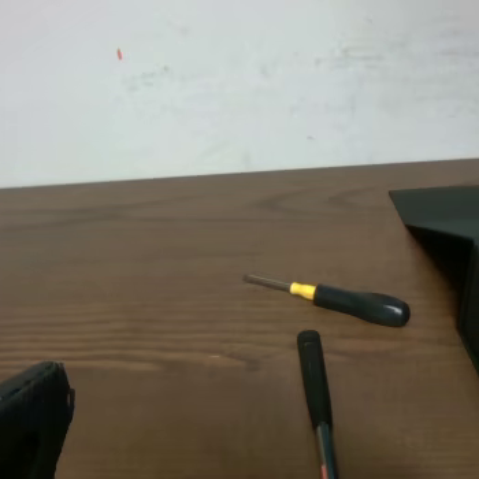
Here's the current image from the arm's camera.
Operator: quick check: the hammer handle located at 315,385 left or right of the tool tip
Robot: Right.
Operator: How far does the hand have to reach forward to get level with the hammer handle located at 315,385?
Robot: 14.9 cm.
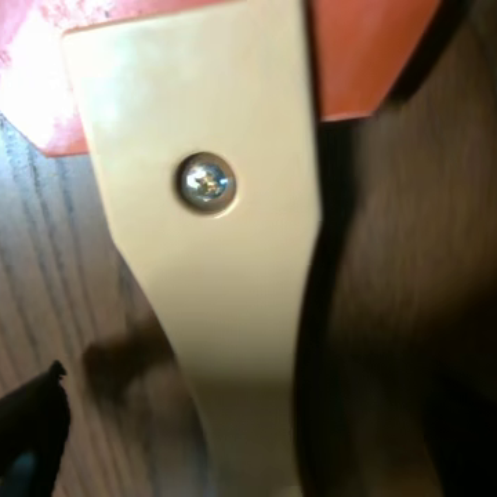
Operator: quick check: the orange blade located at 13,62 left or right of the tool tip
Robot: Left.
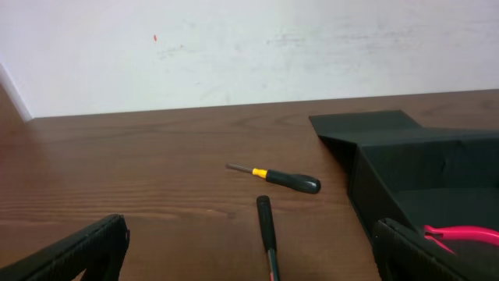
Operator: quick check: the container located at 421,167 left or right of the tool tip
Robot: Right.
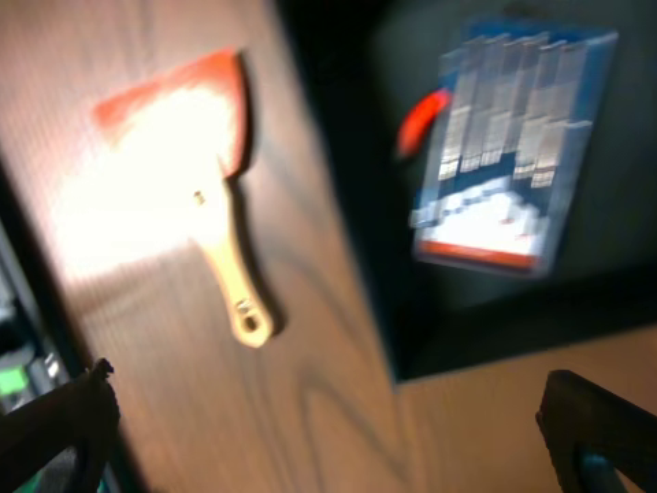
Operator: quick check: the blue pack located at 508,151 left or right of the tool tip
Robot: Right.
